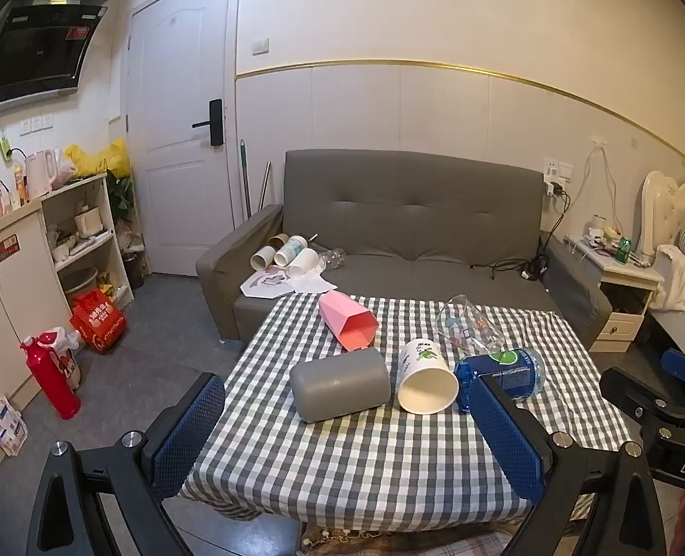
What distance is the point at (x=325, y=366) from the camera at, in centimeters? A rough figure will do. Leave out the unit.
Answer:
32
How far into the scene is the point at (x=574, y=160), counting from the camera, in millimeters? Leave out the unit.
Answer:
1033
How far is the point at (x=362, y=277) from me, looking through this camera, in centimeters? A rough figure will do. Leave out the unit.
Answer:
110
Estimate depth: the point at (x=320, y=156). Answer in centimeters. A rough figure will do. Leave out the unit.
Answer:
124
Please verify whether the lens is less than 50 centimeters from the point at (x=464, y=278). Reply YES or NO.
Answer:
NO
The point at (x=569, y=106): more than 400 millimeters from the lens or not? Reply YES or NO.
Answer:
YES
